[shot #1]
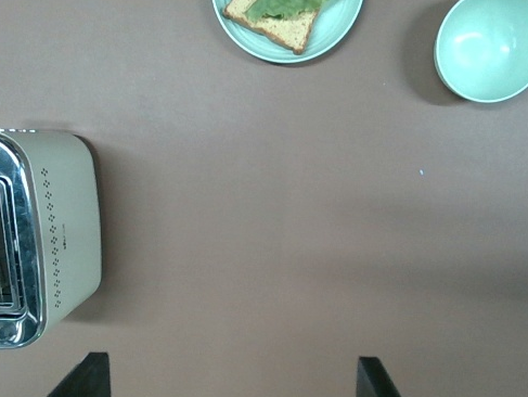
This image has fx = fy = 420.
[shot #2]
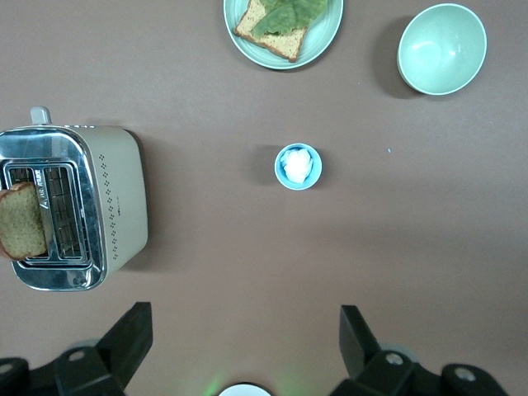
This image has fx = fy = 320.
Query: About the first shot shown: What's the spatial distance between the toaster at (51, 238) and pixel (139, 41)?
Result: 0.295m
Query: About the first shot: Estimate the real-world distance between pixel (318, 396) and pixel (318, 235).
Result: Approximately 0.264m.
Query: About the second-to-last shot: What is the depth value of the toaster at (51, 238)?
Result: Maybe 0.485m.
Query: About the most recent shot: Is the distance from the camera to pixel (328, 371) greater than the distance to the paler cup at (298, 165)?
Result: Yes
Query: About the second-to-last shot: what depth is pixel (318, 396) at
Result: That's 0.655m.
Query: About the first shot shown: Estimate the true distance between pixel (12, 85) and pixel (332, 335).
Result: Around 0.602m.
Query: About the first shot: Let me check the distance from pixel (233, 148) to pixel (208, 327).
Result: Approximately 0.279m.
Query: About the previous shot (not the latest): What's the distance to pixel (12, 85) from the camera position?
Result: Looks like 0.608m.
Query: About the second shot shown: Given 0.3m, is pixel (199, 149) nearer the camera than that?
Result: No
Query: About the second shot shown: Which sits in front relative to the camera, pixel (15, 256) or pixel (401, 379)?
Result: Pixel (401, 379) is closest.
